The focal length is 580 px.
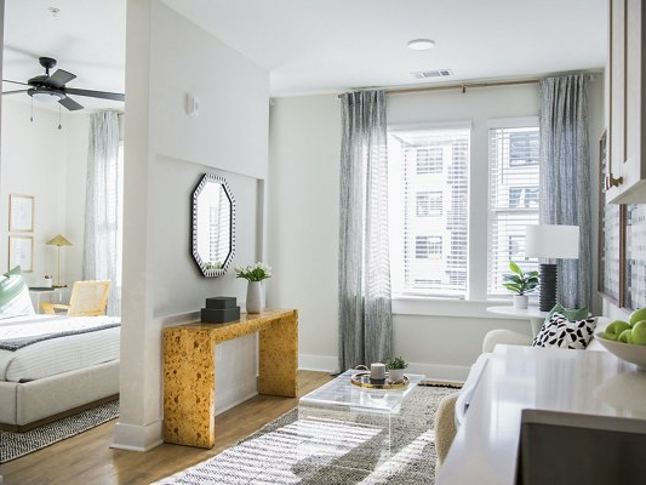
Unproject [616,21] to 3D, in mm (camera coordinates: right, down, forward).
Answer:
(857, -646, 1673)

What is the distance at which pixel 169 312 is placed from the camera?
383 cm

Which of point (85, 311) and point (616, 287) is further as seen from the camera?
point (85, 311)

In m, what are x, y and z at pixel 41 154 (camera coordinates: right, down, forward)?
(-3.20, -1.00, 6.68)

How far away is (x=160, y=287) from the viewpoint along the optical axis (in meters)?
3.74

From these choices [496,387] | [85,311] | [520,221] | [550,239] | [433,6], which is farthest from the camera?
[85,311]

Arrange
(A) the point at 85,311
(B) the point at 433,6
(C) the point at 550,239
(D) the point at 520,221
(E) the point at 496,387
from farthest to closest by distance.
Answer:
(A) the point at 85,311 > (D) the point at 520,221 > (C) the point at 550,239 > (B) the point at 433,6 > (E) the point at 496,387

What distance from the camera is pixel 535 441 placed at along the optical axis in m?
1.30

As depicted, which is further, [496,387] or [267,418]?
[267,418]

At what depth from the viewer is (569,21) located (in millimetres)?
3763

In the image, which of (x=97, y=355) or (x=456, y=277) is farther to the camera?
(x=456, y=277)

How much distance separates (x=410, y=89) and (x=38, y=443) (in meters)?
4.11

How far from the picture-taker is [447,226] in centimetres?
538

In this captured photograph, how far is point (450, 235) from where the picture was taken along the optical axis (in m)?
5.37

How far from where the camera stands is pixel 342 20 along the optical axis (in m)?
3.81

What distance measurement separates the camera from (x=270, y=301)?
590 cm

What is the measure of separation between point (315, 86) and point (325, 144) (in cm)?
57

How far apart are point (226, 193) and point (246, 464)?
2068 millimetres

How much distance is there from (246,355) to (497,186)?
267cm

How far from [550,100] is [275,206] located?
275 cm

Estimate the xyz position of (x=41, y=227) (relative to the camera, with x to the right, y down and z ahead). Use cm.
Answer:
(-322, -17, 672)

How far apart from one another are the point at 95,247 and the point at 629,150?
20.5 feet

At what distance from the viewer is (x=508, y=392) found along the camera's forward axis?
1.43m
